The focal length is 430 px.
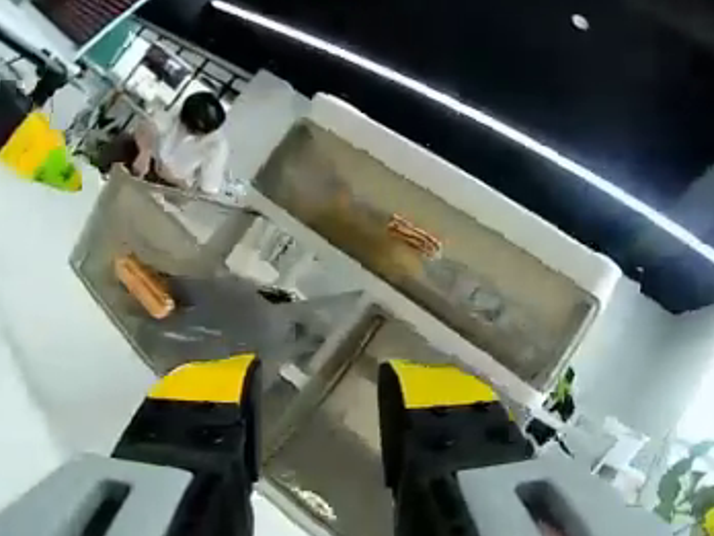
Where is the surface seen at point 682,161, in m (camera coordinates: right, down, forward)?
(2.494, -0.635, 2.544)

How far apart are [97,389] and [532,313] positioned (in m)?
0.24

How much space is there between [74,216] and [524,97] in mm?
3585

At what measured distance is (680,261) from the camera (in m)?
3.72

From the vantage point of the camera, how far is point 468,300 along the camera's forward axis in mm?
234

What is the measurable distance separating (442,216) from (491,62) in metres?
3.45

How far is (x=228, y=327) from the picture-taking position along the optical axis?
152 mm

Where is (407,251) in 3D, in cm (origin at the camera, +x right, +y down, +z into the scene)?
(2.9, -0.9, 24.6)

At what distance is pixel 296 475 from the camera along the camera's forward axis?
9.35 inches

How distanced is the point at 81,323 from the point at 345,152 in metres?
0.21

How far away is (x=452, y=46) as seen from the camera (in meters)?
3.24

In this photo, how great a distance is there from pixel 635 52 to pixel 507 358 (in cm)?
282.2

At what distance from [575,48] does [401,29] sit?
1671 millimetres

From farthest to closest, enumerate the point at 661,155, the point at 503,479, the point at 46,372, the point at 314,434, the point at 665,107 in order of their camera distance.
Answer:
the point at 661,155 → the point at 665,107 → the point at 314,434 → the point at 46,372 → the point at 503,479

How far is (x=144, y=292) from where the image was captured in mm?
153

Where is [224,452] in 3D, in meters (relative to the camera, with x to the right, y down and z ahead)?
(-0.022, 0.034, 0.070)

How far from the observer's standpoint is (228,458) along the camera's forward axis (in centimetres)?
6.9

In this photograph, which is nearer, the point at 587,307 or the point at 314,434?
the point at 587,307

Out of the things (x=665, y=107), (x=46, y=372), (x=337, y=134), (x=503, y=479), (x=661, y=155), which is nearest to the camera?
(x=503, y=479)

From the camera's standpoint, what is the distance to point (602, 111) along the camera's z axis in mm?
2758

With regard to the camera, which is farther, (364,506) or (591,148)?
(591,148)

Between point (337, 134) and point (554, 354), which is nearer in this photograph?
point (554, 354)

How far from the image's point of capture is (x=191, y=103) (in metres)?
2.01
